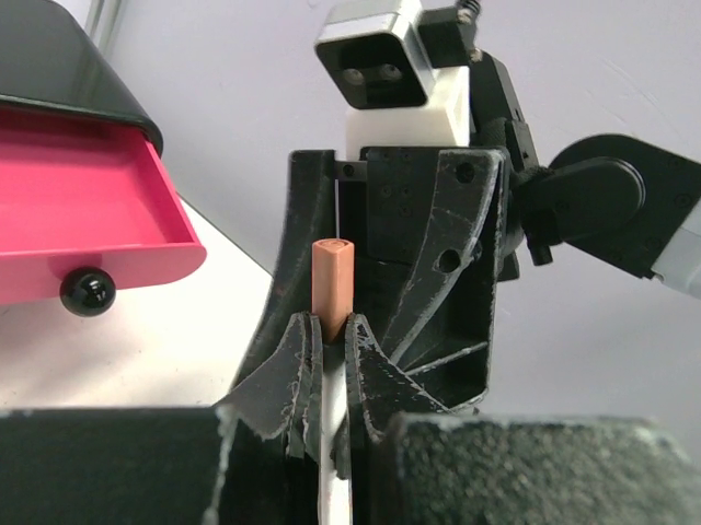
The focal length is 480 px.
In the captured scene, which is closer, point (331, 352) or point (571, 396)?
point (331, 352)

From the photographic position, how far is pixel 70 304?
0.269m

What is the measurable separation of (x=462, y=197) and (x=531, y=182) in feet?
0.265

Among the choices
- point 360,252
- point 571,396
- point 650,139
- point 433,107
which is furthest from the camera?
point 571,396

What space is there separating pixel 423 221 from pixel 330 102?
0.441 meters

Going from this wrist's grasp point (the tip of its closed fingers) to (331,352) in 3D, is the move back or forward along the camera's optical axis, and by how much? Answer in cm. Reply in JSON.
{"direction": "back", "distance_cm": 4.2}

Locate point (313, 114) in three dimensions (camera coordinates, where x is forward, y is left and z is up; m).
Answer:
(0.613, 0.047, 0.191)

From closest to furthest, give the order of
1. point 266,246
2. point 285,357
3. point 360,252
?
point 285,357 < point 360,252 < point 266,246

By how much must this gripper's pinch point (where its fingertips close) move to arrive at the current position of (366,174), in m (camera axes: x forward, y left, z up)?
(0.066, -0.011, 0.060)

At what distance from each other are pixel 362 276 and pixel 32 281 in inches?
7.72

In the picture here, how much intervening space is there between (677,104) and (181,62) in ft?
1.956

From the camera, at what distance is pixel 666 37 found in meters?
0.454

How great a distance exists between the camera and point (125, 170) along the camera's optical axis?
38.2 cm

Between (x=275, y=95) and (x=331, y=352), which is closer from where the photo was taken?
(x=331, y=352)

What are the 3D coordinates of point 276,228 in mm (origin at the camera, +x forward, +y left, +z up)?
(681, 106, 49)

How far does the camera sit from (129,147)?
0.381 metres

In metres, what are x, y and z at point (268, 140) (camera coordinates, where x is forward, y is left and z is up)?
(0.645, 0.111, 0.165)

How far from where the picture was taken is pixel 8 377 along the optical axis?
34.2 cm

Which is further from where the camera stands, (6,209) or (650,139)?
(650,139)

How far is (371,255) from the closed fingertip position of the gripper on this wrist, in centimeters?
7.6

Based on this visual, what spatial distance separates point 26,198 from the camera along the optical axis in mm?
312

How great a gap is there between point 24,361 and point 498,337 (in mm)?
519

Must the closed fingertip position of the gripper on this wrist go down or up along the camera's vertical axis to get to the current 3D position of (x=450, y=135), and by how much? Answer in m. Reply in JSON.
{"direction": "up", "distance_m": 0.072}

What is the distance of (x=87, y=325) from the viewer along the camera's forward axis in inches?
16.21

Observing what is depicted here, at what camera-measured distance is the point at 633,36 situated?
464 millimetres

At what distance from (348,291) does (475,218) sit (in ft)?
0.193

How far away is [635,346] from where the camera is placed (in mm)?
568
